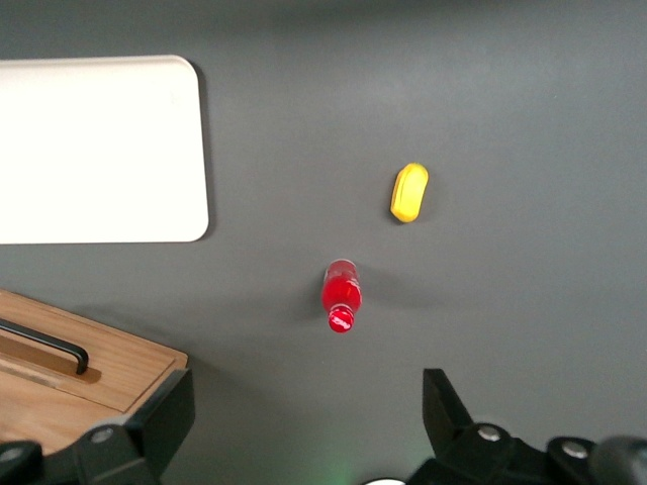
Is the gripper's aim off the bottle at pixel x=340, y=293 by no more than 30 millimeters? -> No.
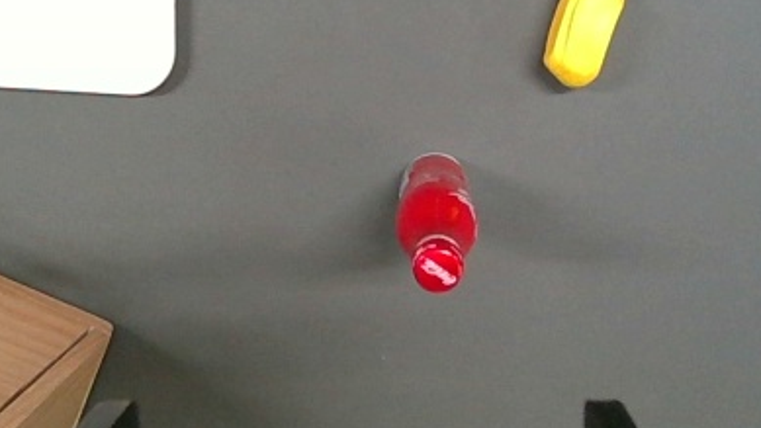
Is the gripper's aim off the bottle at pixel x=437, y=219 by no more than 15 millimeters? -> No.
